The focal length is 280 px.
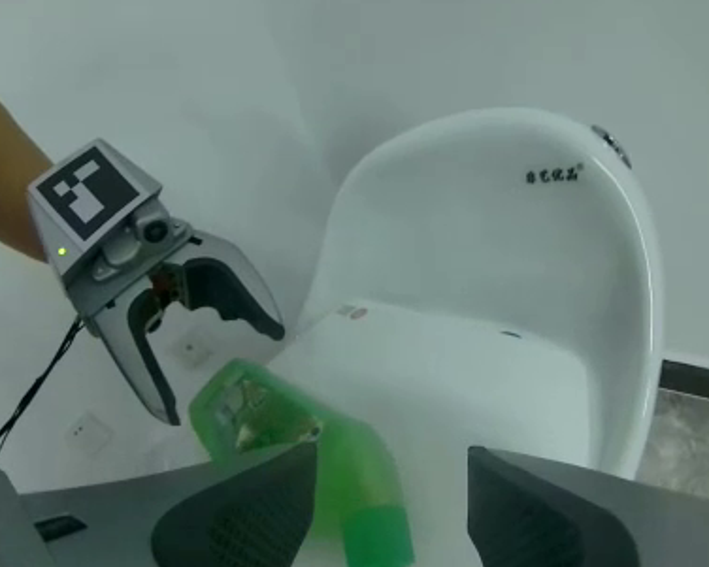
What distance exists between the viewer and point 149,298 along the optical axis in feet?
0.67

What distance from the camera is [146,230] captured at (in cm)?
19.9

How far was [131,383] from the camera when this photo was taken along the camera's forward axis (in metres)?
0.17

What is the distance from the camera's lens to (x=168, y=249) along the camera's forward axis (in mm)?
215

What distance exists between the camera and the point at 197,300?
0.836 ft

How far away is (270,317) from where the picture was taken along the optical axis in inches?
8.72

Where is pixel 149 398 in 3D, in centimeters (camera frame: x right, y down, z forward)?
(-14.6, 7.8, 17.3)

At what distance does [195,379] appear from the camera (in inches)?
28.29

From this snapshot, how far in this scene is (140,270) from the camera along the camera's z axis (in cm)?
20.0

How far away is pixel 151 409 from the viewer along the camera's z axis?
17.1 centimetres

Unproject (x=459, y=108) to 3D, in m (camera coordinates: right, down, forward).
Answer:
(0.226, -0.402, 0.566)

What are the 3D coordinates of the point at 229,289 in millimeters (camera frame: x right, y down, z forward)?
(-107, 4, 237)
